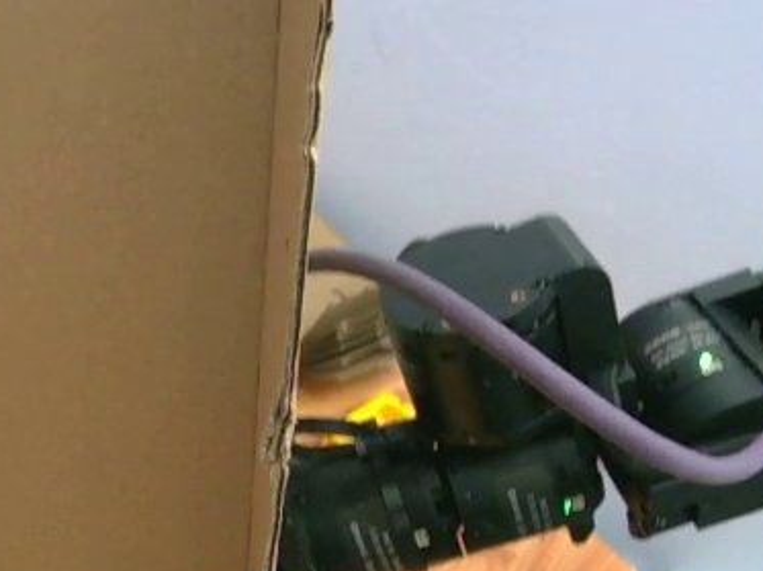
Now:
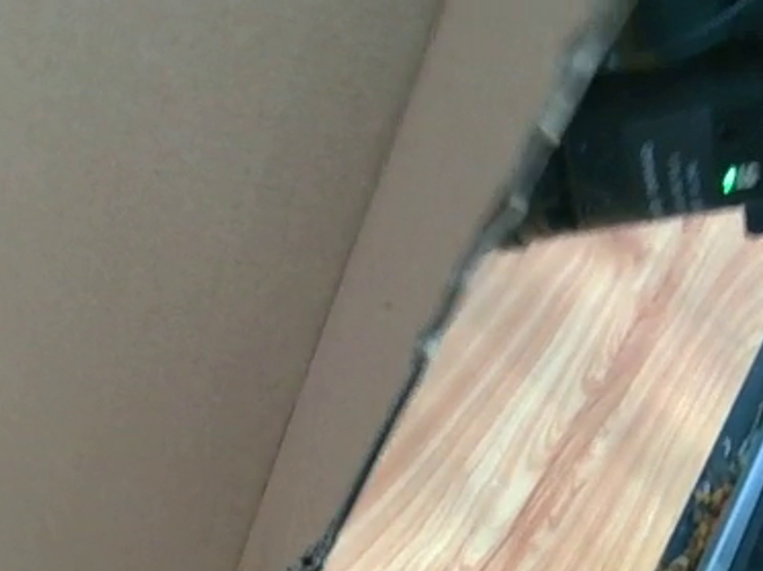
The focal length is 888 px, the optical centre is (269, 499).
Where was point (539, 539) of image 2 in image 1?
out of view
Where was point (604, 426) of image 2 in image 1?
out of view
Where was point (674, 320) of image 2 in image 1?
out of view
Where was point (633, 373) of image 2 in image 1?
out of view
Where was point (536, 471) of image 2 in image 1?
out of view
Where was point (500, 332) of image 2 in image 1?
out of view
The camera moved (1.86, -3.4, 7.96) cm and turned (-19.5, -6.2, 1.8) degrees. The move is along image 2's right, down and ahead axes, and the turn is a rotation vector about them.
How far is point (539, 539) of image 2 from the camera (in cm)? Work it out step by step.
In image 1: out of view, so can't triangulate
Estimated depth ≈ 39.0 cm
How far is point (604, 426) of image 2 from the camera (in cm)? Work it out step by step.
In image 1: out of view, so can't triangulate
Estimated depth ≈ 44.9 cm
